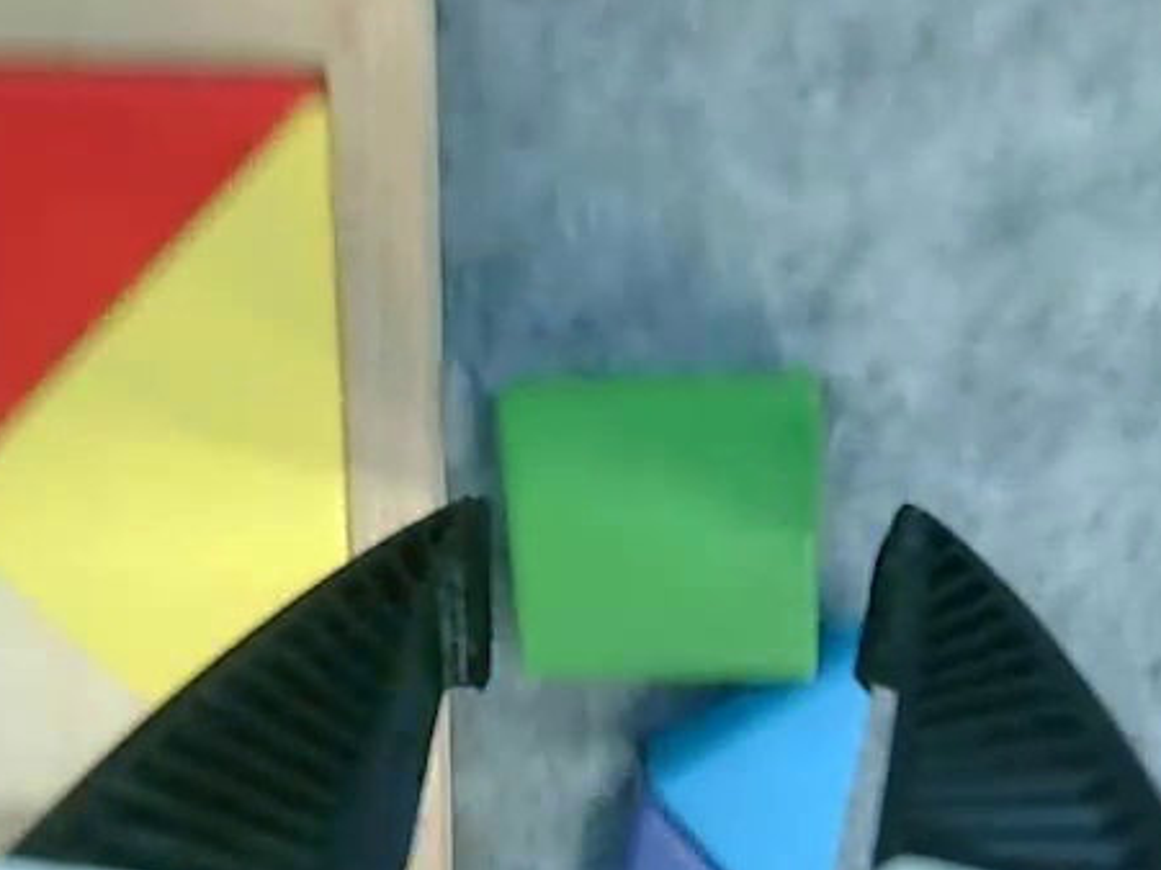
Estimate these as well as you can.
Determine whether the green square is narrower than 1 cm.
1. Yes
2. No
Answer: 2
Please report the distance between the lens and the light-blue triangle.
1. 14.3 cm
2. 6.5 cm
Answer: 1
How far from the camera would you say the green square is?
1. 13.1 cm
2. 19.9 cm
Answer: 1
